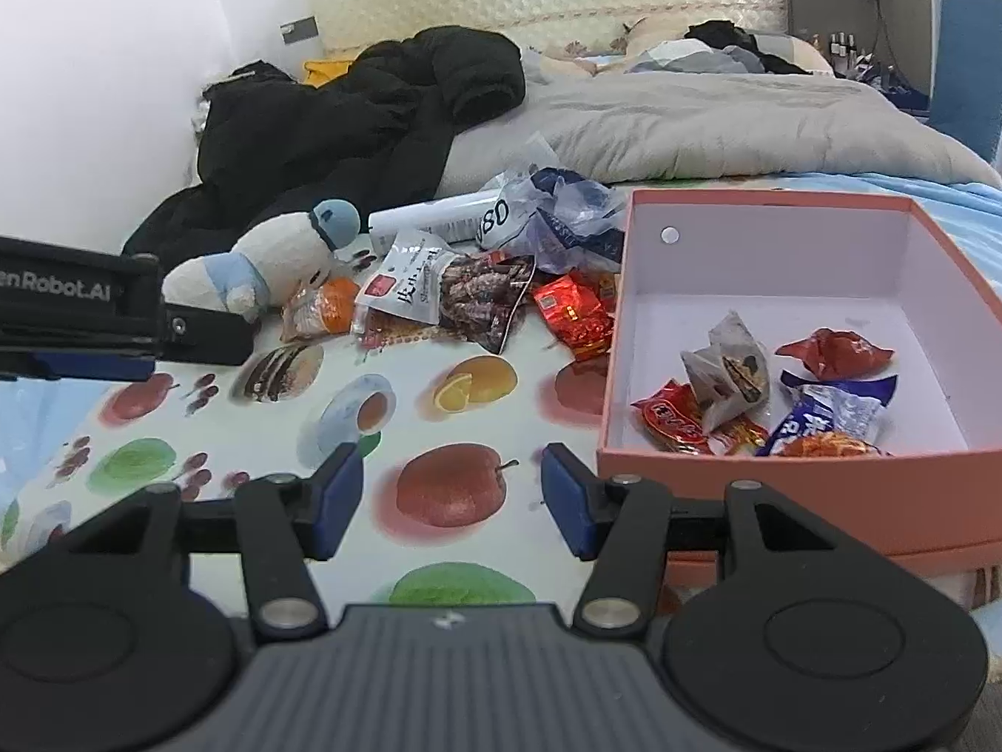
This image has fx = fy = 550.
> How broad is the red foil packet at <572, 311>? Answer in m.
0.057
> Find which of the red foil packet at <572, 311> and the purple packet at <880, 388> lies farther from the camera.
red foil packet
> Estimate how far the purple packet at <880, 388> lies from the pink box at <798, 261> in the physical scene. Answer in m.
0.186
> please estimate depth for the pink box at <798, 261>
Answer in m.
0.467
